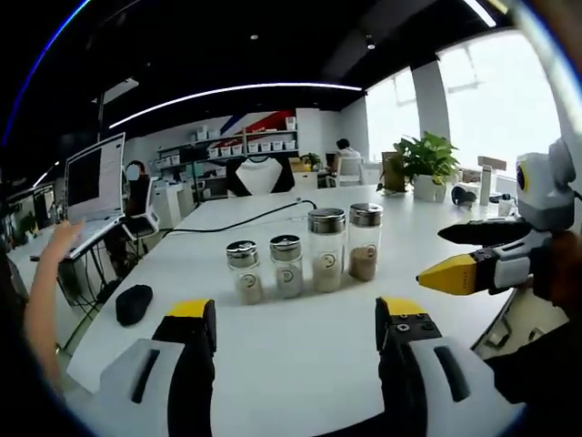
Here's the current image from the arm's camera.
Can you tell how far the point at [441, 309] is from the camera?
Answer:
19.7 centimeters.
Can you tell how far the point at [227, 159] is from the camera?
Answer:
486.0 centimeters.
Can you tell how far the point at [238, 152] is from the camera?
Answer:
485.4 centimeters.
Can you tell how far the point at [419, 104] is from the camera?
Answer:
219.1 centimeters.
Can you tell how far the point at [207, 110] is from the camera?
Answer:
447.2 centimeters.
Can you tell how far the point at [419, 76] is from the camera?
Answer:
193.4 centimeters.
